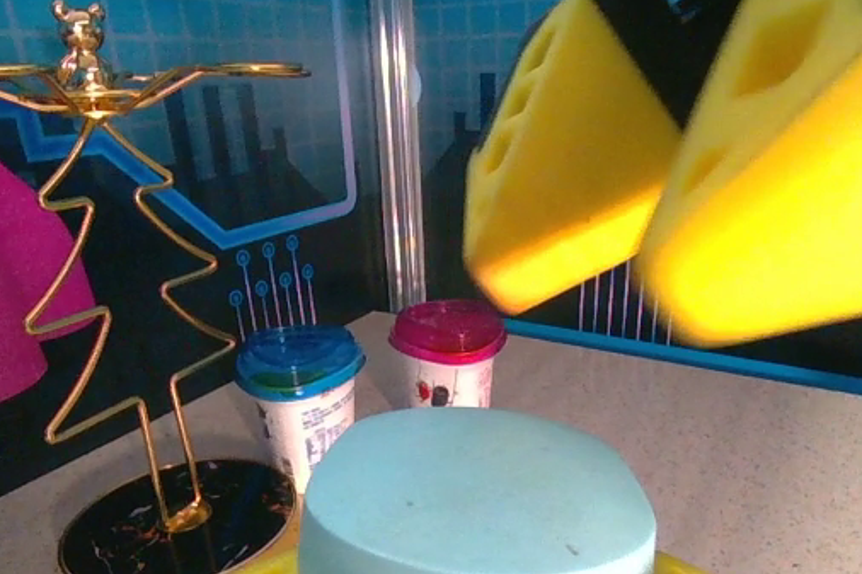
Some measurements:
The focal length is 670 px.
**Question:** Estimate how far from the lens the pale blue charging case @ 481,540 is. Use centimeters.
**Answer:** 6.2 cm.

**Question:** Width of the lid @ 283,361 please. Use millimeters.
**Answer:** 92 mm.

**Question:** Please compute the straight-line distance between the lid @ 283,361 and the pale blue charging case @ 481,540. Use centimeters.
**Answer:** 43.5 cm.

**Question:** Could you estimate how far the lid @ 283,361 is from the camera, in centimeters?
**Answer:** 47.6 cm.

